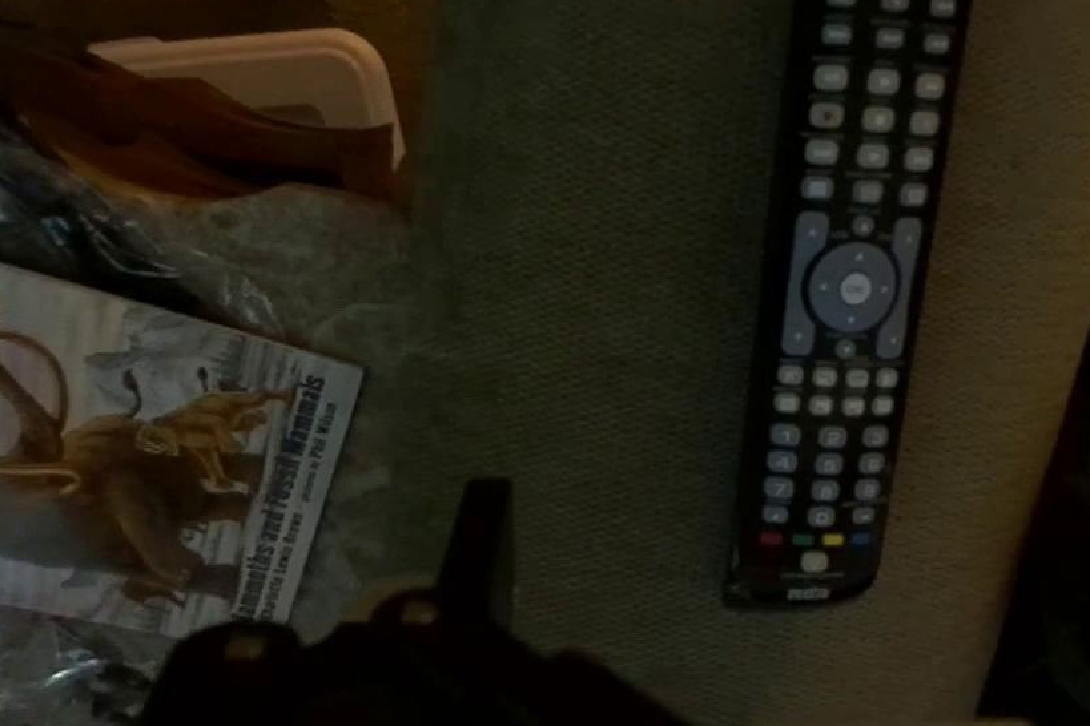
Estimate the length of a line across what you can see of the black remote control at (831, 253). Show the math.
Physical size ≈ 4.7 cm
Edge pixels: (765, 246), (924, 265)
Size in pixels = √((924 − 765)² + (265 − 246)²) = 160 px
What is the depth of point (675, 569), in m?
0.336
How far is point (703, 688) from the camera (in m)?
0.350
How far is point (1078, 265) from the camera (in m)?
0.346
